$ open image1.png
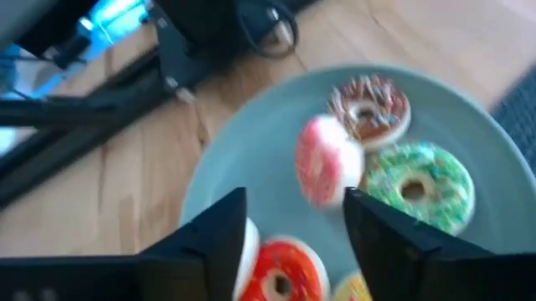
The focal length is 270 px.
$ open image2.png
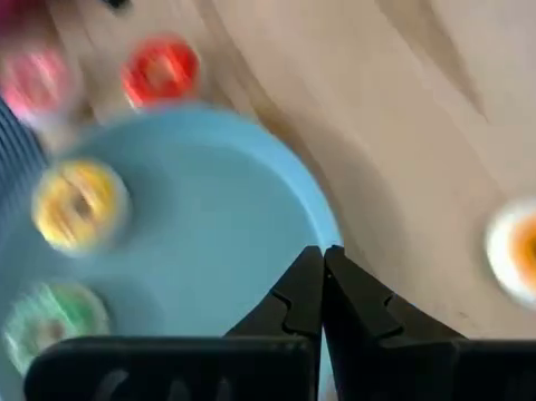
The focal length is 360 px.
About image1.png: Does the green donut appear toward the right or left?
right
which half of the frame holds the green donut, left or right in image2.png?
left
